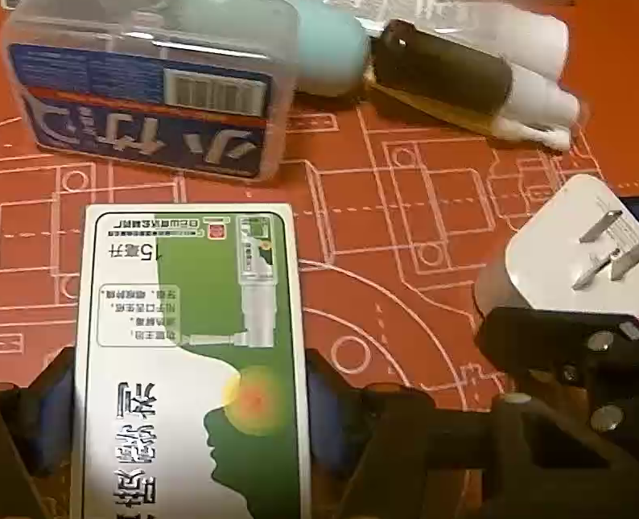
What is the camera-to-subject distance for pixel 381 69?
0.644 feet

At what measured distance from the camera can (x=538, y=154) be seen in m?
0.224

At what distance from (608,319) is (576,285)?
2.9 cm

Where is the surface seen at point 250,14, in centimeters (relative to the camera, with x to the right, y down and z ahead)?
(-1.7, -6.7, 15.5)

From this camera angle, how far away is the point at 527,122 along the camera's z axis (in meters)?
0.214

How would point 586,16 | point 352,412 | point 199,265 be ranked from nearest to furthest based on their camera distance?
1. point 352,412
2. point 199,265
3. point 586,16

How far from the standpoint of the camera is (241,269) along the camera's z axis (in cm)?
14.3

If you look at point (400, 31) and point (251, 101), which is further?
point (400, 31)

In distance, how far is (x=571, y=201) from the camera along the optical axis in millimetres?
180

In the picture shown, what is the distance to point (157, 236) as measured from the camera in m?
0.143

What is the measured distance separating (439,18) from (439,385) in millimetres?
137

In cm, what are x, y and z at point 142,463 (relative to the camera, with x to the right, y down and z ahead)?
(-3.6, 4.5, 12.1)

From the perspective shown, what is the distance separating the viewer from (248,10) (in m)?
0.155

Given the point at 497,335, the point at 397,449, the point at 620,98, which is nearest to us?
the point at 397,449

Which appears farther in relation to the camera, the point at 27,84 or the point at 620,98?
the point at 620,98

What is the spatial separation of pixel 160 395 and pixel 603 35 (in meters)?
0.268

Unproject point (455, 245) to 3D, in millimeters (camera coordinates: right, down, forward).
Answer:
(47, -4, 201)

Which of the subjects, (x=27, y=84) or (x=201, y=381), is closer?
(x=201, y=381)

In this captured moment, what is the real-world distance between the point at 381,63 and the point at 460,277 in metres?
0.076

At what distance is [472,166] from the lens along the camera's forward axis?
8.50 inches

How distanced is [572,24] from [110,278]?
24.9cm

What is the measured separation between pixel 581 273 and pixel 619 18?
0.187 meters

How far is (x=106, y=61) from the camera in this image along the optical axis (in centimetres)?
14.7
